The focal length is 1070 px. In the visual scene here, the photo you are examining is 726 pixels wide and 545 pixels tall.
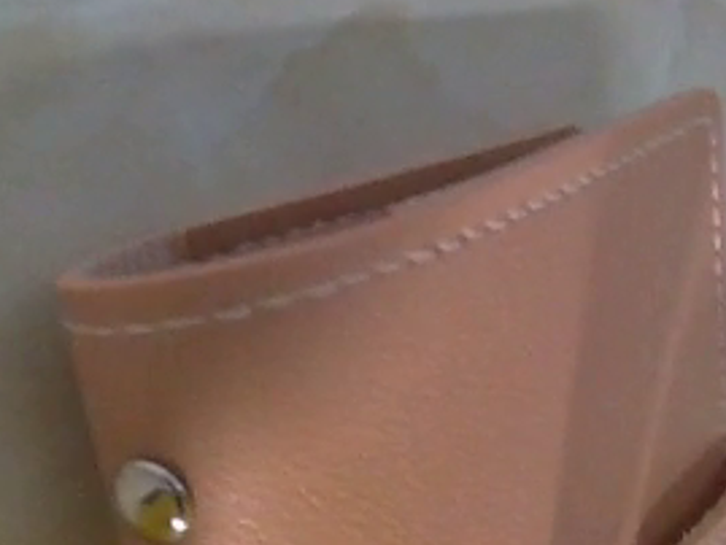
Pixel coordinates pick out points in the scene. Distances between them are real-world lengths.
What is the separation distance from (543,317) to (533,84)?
41 mm

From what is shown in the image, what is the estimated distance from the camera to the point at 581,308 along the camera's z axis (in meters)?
0.095

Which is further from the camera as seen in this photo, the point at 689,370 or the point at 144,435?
the point at 689,370

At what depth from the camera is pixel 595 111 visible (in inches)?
5.17

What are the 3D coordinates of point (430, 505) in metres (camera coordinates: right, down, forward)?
(0.005, 0.018, 0.083)

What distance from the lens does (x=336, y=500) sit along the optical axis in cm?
7.7

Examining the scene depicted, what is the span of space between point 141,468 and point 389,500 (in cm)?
1.9

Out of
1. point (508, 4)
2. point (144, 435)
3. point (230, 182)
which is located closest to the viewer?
point (144, 435)

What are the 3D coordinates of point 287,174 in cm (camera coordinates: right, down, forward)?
(-0.7, -0.9, 10.0)

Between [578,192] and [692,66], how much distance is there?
61 millimetres

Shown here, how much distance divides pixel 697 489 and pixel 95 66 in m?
0.075

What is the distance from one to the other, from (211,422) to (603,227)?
0.043m

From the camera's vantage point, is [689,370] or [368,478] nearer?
[368,478]

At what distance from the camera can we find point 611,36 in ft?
0.436

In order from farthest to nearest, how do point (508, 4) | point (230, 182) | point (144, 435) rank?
1. point (508, 4)
2. point (230, 182)
3. point (144, 435)

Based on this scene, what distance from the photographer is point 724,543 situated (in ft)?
0.368

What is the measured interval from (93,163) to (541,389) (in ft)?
0.137

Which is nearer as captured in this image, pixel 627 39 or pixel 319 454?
pixel 319 454

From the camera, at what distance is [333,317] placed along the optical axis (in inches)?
2.97

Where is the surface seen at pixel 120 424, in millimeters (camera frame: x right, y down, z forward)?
(-17, 11, 73)

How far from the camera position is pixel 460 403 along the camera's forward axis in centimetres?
8.4

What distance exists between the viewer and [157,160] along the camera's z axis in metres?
0.090

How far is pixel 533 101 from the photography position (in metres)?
0.123
